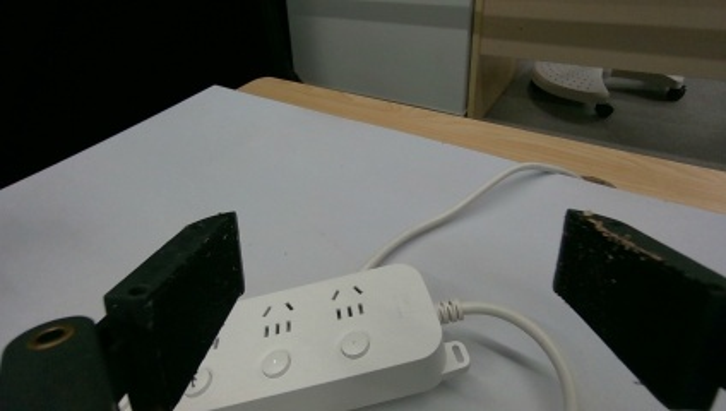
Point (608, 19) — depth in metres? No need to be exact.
1.11 meters
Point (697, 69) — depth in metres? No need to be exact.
1.08 meters
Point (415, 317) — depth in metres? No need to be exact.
0.20 meters
